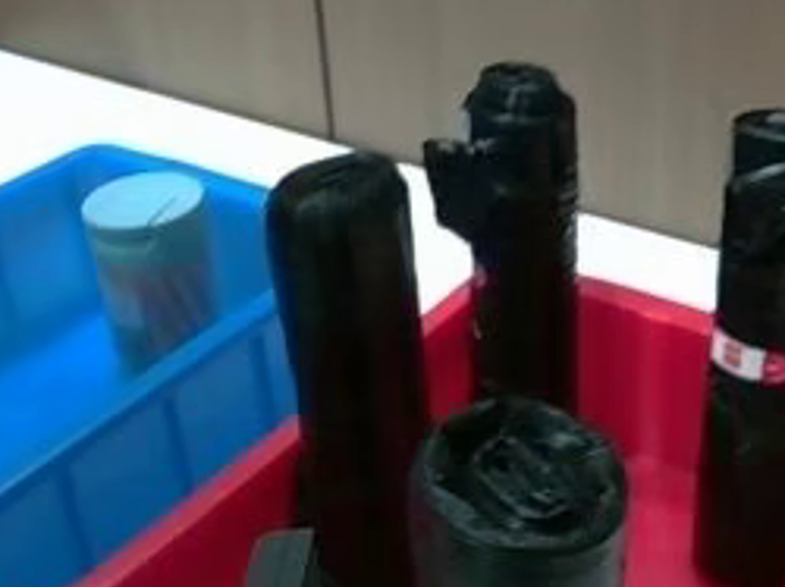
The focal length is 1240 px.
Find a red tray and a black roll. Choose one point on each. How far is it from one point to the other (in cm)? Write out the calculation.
Red tray: pixel (167, 572), depth ~ 35.5 cm
Black roll: pixel (343, 265), depth ~ 33.9 cm
Offset in the image plane ~ 10.5 cm
Depth offset = 35.5 - 33.9 = 1.6 cm
Distance = sqrt(offset in the image plane**2 + depth offset**2) = sqrt(10.5**2 + 1.6**2) = 10.6 cm
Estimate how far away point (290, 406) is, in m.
0.495
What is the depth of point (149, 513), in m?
0.434
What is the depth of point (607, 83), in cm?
63.0
